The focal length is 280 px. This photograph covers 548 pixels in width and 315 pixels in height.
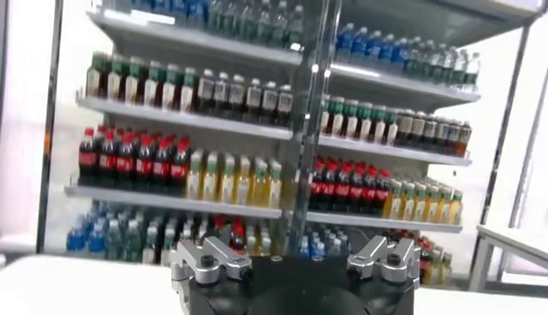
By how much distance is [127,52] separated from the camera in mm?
1428

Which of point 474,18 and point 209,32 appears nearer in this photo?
point 209,32

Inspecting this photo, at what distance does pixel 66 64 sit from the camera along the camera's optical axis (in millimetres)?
1456

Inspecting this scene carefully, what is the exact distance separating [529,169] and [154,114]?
8.919 feet

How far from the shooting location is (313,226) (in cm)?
154.2

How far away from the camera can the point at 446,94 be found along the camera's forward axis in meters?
1.435

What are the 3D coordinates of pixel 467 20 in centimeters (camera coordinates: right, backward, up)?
(98.5, -142.8, 72.3)

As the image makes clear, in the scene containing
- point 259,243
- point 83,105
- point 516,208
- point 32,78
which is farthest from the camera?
point 516,208

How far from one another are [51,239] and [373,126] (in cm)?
173.5

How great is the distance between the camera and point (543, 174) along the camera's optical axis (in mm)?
2247

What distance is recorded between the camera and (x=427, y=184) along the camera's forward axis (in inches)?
58.48

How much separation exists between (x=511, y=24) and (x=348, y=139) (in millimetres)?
1019

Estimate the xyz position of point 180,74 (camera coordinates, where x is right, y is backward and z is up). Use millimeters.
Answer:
(-396, -1188, 371)

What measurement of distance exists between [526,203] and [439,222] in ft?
4.640

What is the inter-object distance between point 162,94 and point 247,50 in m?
0.411

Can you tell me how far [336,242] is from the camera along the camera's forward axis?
1.355 meters

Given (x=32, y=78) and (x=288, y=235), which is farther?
(x=32, y=78)

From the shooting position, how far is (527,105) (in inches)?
83.95

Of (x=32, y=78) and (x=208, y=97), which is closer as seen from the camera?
(x=208, y=97)

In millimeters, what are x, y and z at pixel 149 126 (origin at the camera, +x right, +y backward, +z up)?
(-629, -1420, 180)

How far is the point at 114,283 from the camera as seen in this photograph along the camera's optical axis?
0.448m

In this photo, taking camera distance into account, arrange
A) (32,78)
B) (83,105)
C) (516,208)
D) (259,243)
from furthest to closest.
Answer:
1. (516,208)
2. (32,78)
3. (259,243)
4. (83,105)

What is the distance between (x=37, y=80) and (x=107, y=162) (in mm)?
872
